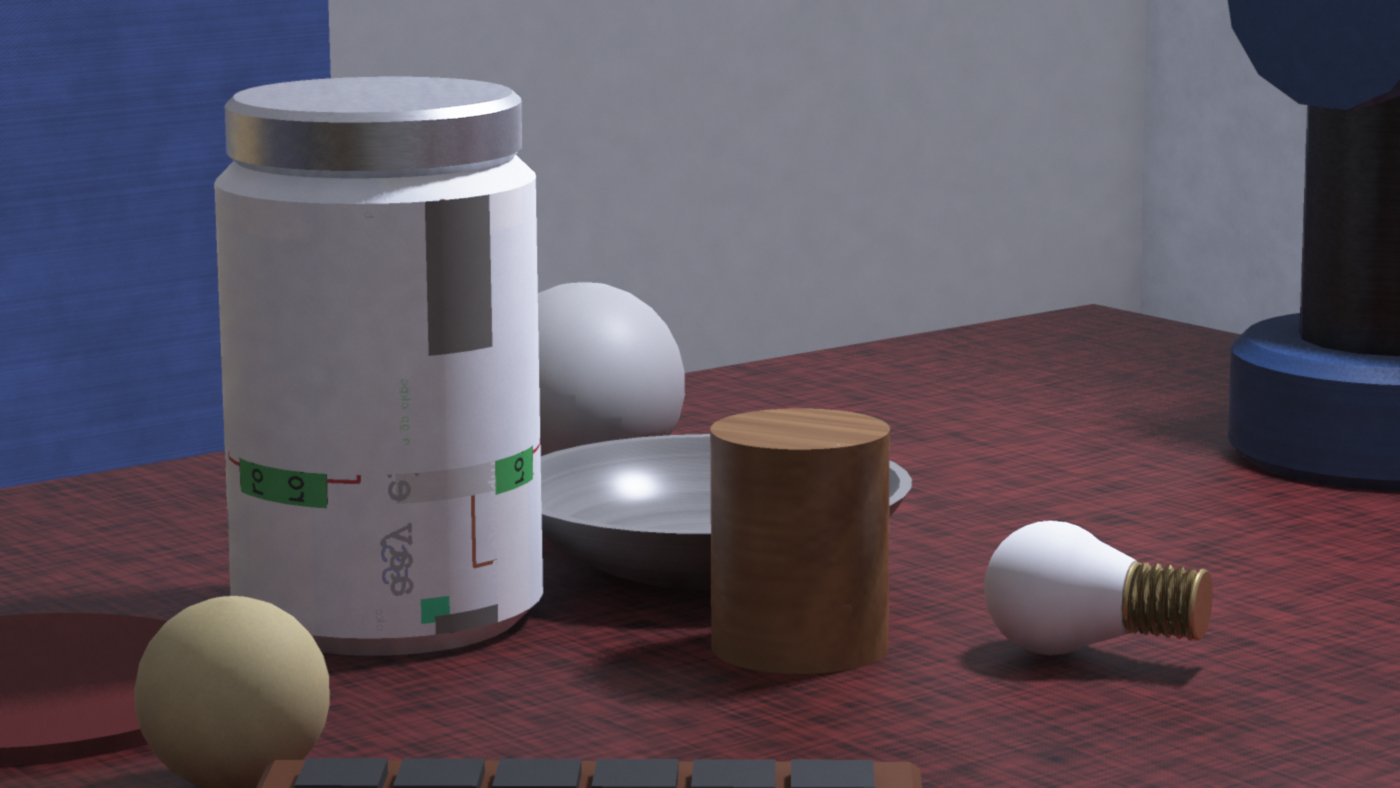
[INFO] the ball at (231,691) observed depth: 65.7 cm
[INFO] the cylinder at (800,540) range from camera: 74.7 cm
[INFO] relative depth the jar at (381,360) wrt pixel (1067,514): -14.4 cm
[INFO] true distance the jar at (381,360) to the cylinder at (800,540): 10.4 cm
